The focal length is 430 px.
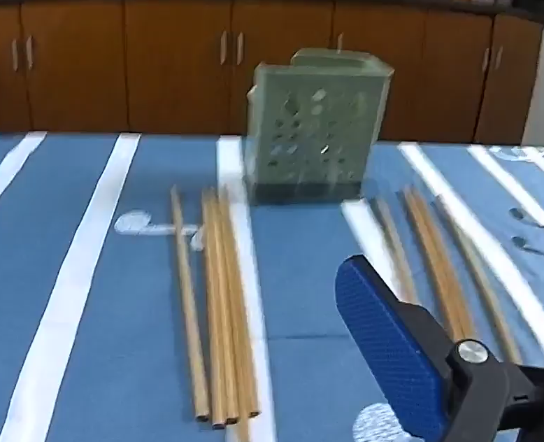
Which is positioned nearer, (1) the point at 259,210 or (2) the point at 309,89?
(2) the point at 309,89

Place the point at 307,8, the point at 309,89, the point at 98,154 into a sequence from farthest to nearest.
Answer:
the point at 307,8 → the point at 98,154 → the point at 309,89

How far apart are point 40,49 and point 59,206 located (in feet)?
3.950

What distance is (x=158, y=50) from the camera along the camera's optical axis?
4.556 feet

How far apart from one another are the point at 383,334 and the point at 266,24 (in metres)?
1.505

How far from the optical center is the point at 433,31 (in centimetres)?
156.3

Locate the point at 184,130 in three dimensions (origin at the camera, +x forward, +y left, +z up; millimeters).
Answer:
(1586, 327, 342)

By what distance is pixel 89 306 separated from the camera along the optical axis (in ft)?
1.020

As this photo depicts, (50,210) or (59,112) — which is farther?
(59,112)

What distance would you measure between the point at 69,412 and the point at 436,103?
184.0cm

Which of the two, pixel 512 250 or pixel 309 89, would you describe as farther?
pixel 512 250

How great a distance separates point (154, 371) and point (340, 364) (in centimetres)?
13.1

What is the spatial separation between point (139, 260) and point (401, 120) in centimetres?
161.0

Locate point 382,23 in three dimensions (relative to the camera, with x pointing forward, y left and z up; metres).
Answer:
(1.505, -0.459, 0.719)

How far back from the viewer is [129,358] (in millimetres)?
280

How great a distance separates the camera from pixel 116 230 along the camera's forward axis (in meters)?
0.396

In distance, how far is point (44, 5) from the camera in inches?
47.08

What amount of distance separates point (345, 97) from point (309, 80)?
0.137 ft

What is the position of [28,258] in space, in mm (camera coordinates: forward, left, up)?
(341, 212, -40)

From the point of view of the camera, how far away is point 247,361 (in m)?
0.292

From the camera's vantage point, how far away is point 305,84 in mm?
376

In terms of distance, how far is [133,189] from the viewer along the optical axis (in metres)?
0.459

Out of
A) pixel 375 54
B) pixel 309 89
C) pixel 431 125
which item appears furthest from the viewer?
pixel 431 125
